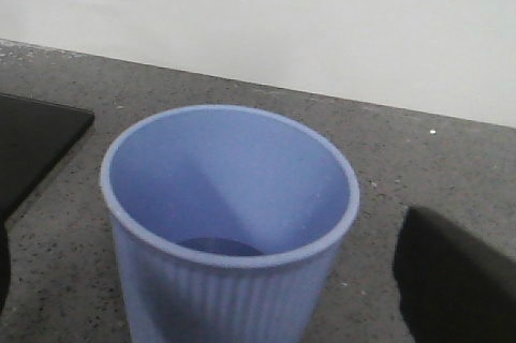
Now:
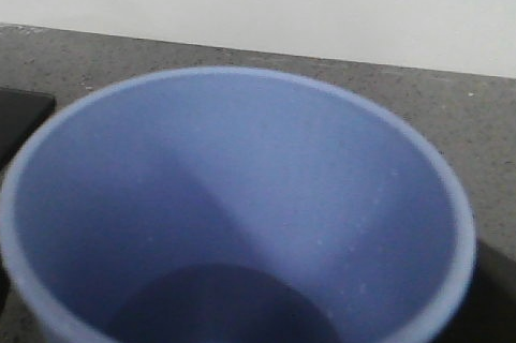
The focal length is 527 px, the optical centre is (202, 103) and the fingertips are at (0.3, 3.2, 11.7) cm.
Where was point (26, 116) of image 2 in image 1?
[72, 127]
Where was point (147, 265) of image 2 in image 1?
[169, 233]
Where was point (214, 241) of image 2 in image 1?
[212, 221]
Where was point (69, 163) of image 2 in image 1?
[129, 163]
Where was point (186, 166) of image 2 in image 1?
[201, 169]
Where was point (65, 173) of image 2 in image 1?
[127, 169]
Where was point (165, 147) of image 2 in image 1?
[189, 155]
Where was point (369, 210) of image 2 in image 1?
[313, 201]
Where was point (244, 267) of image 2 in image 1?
[230, 240]
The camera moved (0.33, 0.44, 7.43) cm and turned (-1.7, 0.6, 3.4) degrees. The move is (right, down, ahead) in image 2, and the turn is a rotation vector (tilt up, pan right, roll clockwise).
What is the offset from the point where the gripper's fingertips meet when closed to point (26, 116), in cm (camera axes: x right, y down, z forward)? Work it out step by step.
Match in image 1: (72, 127)
Lens distortion: small
Corrected for the turn = (72, 127) rotated by (1.7, -0.6, -3.4) degrees = (67, 119)
Shift in x = 67 - 26 = 41 px
Pixels from centre = 67 - 202 = -135 px
Depth = (focal length * move right - pixels from centre * move ahead) / shift = (527 * 0.33 - (-135) * 7.43) / 41 = (173.91 - (-1003.05)) / 41 = 1176.96 / 41 = 28.7 cm
Right of the camera = (x - centre x) * depth / focal length = (26 - 202) * 28.7 / 527 = -9.6 cm
Down from the camera = (y - centre y) * depth / focal length = (116 - 103) * 28.7 / 527 = 0.7 cm
From the fingertips = (right, down, depth) - fingertips = (-9.6, 0.7, 28.7) - (0.3, 3.2, 11.7) = (-9.9, -2.5, 17.0) cm
Would closing now pinch that exact spot? no
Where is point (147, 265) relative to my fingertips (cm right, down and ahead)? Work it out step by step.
Match in image 1: (169, 233)
Lens distortion: small
Corrected for the turn = (169, 233) rotated by (1.7, -0.6, -3.4) degrees = (171, 218)
Shift in y = 218 - 265 = -47 px
Pixels from centre = 218 - 103 = 115 px
Depth = (focal length * move down - pixels from centre * move ahead) / shift = (527 * 0.44 - 115 * 7.43) / (-47) = (231.88 - 854.45) / (-47) = -622.57 / (-47) = 13.2 cm
Right of the camera = (x - centre x) * depth / focal length = (147 - 202) * 13.2 / 527 = -1.4 cm
Down from the camera = (y - centre y) * depth / focal length = (265 - 103) * 13.2 / 527 = 4.1 cm
From the fingertips = (right, down, depth) - fingertips = (-1.4, 4.1, 13.2) - (0.3, 3.2, 11.7) = (-1.7, 0.9, 1.5) cm
Would closing now pinch that exact spot? maybe
